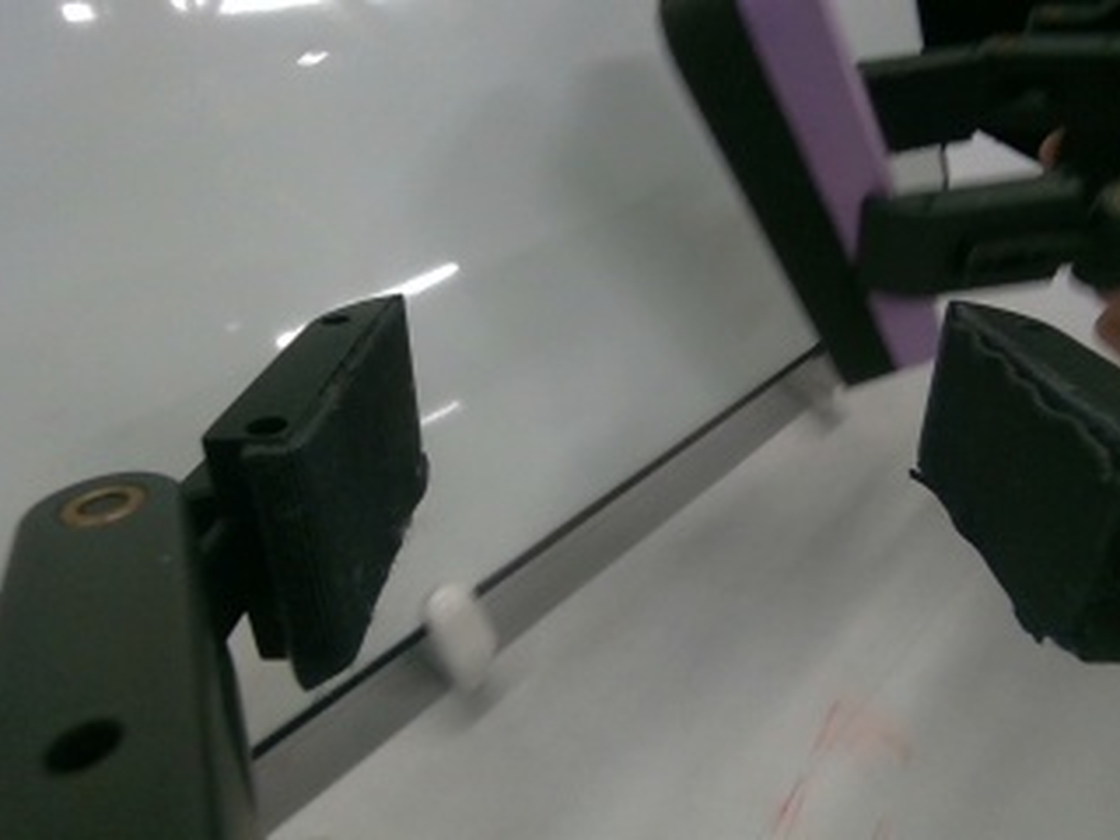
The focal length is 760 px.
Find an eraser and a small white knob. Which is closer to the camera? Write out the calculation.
Eraser: at (803, 159), depth ≈ 14.8 cm
Small white knob: at (463, 631), depth ≈ 17.8 cm
Comparison: 14.8 < 17.8
Answer: eraser
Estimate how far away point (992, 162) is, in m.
0.465
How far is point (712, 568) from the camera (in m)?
0.237
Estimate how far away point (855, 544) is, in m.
0.254
